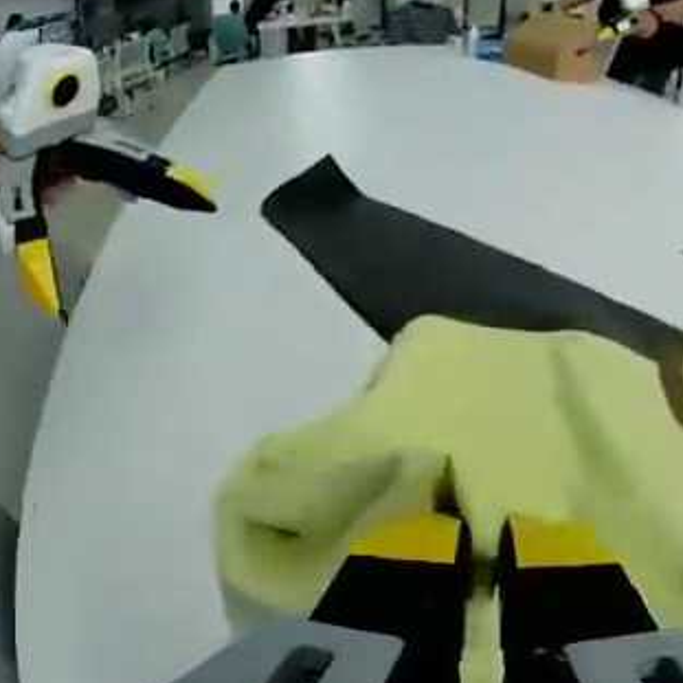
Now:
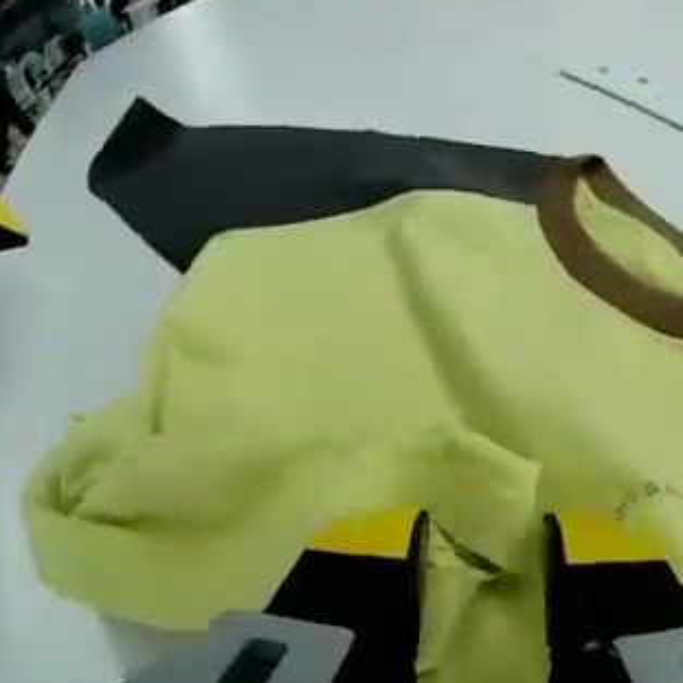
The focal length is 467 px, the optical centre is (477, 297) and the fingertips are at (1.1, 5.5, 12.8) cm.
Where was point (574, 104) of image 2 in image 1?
out of view
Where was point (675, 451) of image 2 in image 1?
out of view
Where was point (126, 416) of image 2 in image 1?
[317, 439]
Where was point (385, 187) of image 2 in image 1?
[554, 319]
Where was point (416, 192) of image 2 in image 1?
[579, 331]
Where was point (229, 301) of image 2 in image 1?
[428, 370]
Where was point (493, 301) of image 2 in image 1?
[625, 422]
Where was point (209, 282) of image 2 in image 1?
[414, 352]
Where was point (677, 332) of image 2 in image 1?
out of view
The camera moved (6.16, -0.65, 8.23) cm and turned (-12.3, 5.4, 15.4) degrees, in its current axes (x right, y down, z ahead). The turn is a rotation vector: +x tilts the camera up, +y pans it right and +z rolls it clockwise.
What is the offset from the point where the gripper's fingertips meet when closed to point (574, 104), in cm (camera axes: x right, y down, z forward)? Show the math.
Match in image 1: out of view, so can't triangulate
Depth by eye: about 29.5 cm
Right of the camera: about 6.6 cm
Down from the camera: about -13.2 cm
From the fingertips = (right, down, depth) - fingertips = (6.6, -13.2, 29.5) - (1.1, 5.5, 12.8) = (5.5, -18.7, 16.7) cm
Between the fingers? no
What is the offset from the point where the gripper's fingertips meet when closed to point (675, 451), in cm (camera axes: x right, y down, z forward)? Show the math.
Match in image 1: out of view, so can't triangulate
Depth by eye: about 13.3 cm
Right of the camera: about 6.3 cm
Down from the camera: about 4.9 cm
From the fingertips = (right, down, depth) - fingertips = (6.3, 4.9, 13.3) - (1.1, 5.5, 12.8) = (5.2, -0.6, 0.5) cm
Between the fingers? no
